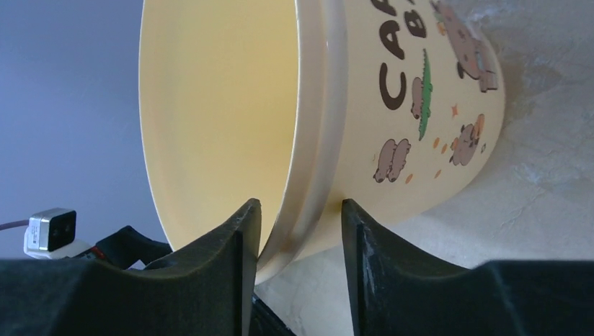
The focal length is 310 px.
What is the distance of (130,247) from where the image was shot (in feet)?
1.401

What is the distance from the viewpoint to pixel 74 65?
592 millimetres

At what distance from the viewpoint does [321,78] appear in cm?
11.0

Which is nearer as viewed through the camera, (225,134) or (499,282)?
(499,282)

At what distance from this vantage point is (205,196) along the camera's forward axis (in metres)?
0.254

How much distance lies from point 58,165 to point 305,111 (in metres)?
0.683

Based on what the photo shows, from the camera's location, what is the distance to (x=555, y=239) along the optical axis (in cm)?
24.5

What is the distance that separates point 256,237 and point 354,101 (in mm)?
68

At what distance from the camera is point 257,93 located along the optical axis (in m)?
0.265

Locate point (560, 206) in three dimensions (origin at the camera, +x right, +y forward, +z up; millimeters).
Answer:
(211, 242, -31)

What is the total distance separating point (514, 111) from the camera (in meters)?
0.264

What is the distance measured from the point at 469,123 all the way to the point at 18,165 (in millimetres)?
724

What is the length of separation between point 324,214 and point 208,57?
180 millimetres

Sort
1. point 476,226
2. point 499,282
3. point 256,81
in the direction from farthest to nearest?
point 476,226, point 256,81, point 499,282

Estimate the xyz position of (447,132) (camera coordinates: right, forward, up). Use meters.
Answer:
(0.088, 0.180, 0.021)

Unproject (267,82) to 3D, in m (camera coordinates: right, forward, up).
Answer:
(-0.025, 0.262, 0.071)

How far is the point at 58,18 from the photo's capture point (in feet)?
1.850

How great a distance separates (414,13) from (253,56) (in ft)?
0.434

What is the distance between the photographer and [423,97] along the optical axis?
0.156m

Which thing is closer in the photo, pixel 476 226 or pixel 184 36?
pixel 184 36

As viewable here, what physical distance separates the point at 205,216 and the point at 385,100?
170 mm

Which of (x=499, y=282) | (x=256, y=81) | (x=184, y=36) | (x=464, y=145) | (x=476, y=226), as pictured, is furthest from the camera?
(x=476, y=226)

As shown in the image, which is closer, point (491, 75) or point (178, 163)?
point (491, 75)
